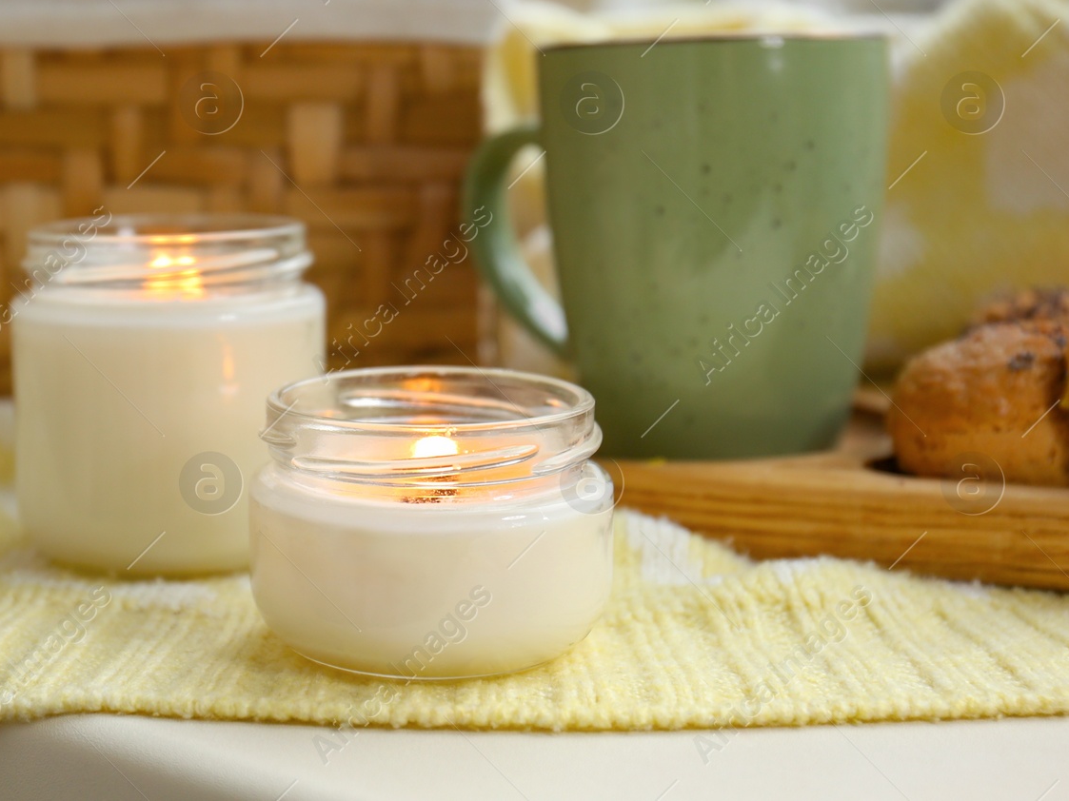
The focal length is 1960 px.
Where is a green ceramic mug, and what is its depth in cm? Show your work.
Position in the image: (703, 234)
Endpoints: (698, 456), (706, 39)
Size in pixels = √((706 - 698)² + (456 - 39)²) = 417 px
Physical size ≈ 10.3 cm
Depth = focal length · physical size / size in pixels = 1960 · 10.3 / 417 = 48.4 cm
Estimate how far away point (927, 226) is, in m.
0.543
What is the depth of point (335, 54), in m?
0.541
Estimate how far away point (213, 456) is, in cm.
43.9
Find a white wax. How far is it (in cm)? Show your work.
Position in the image: (428, 580)
Endpoints: (254, 572), (607, 587)
Size in pixels = √((607 - 254)² + (587 - 572)²) = 353 px
Physical size ≈ 6.8 cm
Depth = focal length · physical size / size in pixels = 1960 · 6.8 / 353 = 37.8 cm
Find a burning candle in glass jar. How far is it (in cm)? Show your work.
Position in the image: (155, 382)
Endpoints: (97, 565), (207, 219)
Size in pixels = √((207 - 97)² + (565 - 219)²) = 363 px
Physical size ≈ 8.2 cm
Depth = focal length · physical size / size in pixels = 1960 · 8.2 / 363 = 44.3 cm
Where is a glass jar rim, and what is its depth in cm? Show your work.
Position in the image: (432, 430)
Endpoints: (265, 430), (600, 430)
Size in pixels = 600 - 265 = 335 px
Physical size ≈ 6.8 cm
Depth = focal length · physical size / size in pixels = 1960 · 6.8 / 335 = 39.8 cm
